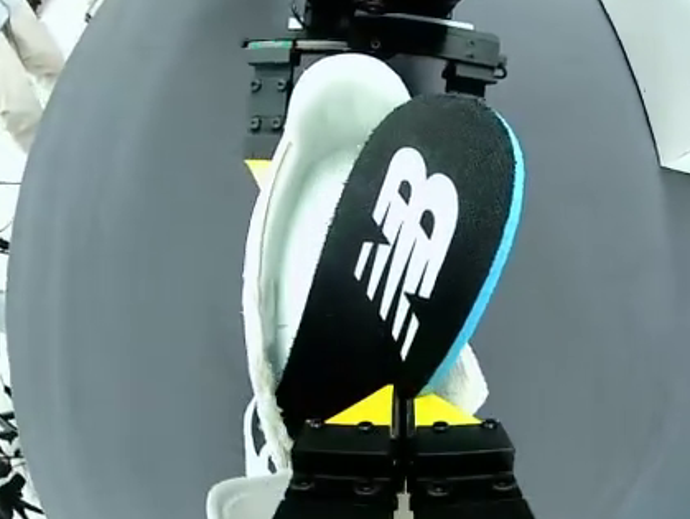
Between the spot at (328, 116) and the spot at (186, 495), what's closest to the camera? I'd say the spot at (328, 116).
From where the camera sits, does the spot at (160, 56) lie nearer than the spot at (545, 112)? no
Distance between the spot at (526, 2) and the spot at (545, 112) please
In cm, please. About 14.2 cm apart.
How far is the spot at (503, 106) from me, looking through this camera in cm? I'd say 21.8 cm.
